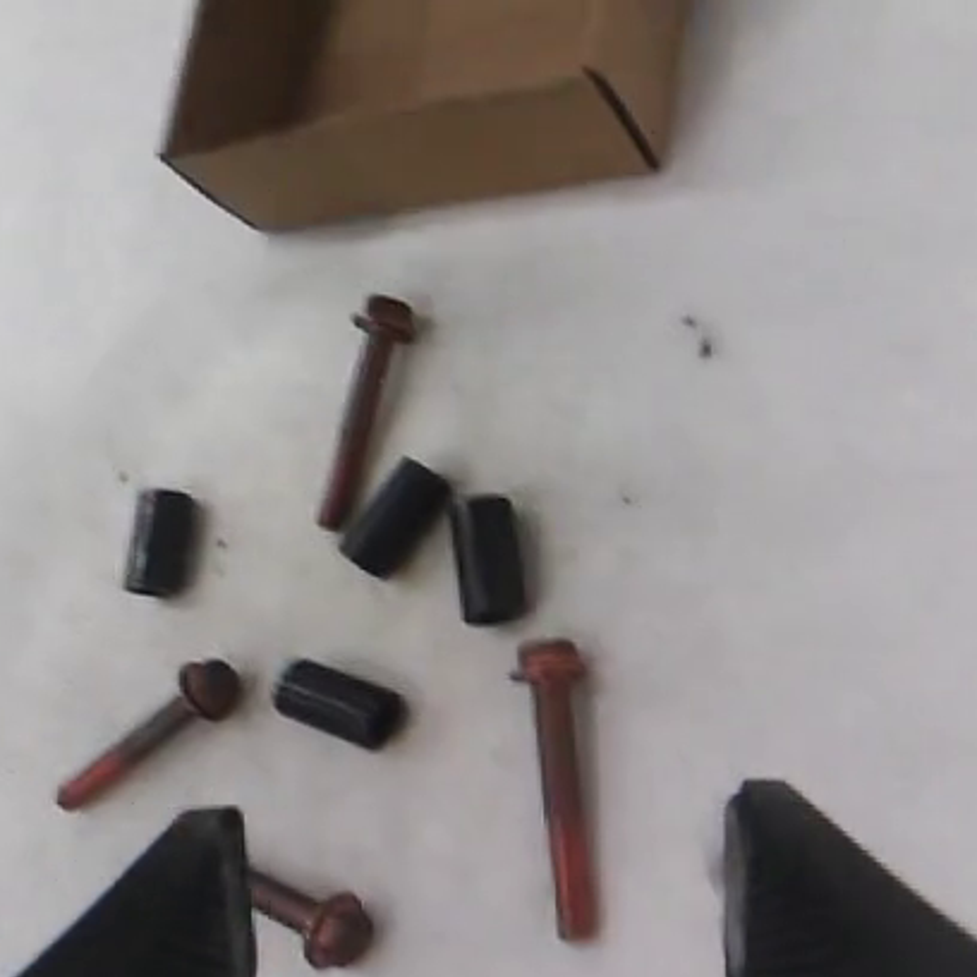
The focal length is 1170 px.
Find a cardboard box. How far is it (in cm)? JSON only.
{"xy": [346, 70], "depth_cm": 42.0}
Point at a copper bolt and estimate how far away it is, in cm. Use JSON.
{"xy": [551, 669], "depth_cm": 30.4}
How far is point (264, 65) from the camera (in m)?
0.407
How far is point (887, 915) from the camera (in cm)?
8.8
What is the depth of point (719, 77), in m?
0.347
